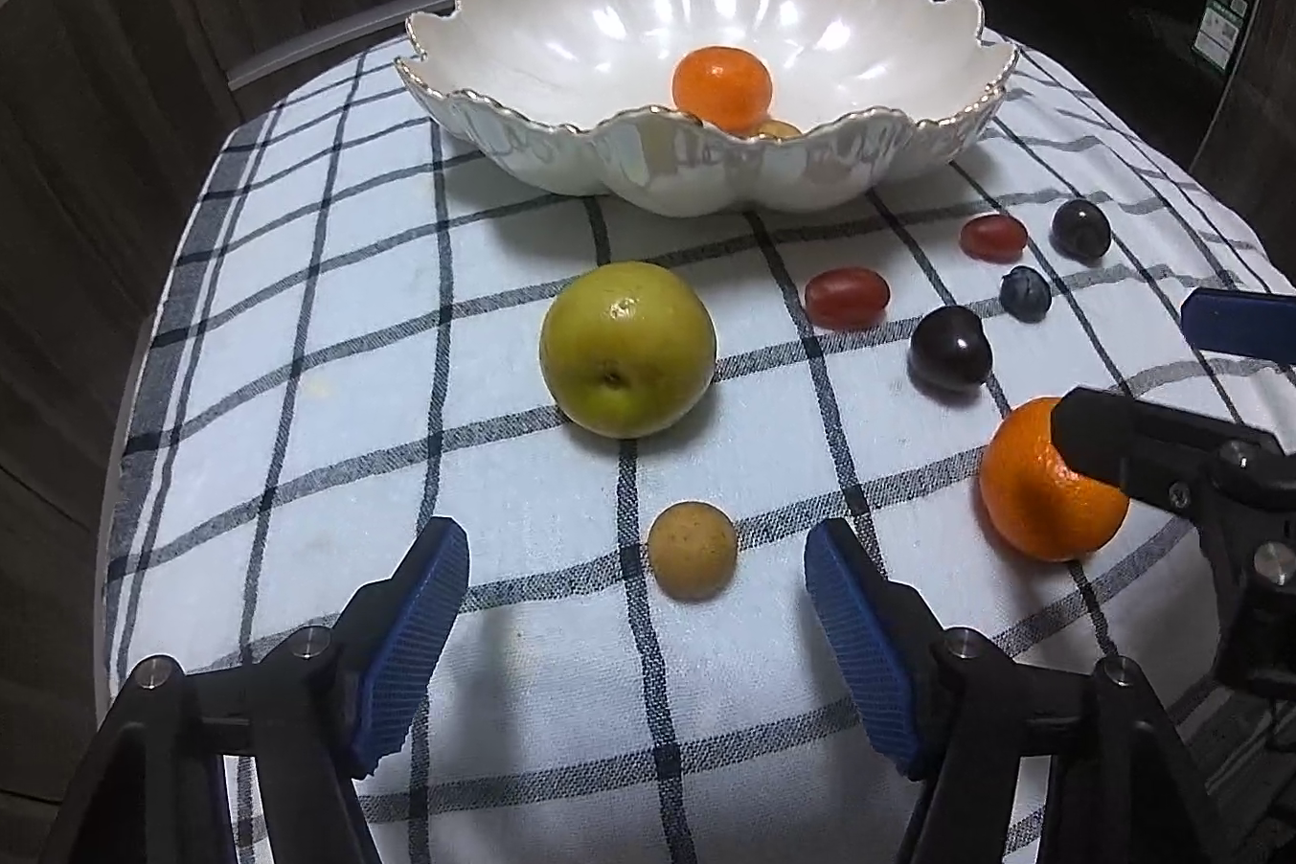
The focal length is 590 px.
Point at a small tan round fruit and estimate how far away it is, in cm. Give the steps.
Position in the image: (693, 541)
Edge pixels: (648, 551), (737, 551)
Apparent size = 737 - 648 = 89 px
Physical size: about 2.1 cm
Distance from the camera = focal length * physical size / apparent size = 590 * 2.1 / 89 = 13.9 cm
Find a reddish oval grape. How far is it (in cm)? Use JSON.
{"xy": [847, 299], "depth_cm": 18.1}
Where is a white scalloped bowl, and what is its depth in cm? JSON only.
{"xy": [549, 65], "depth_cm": 29.5}
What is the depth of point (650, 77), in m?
0.292
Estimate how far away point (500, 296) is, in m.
0.208
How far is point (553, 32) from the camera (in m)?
0.301
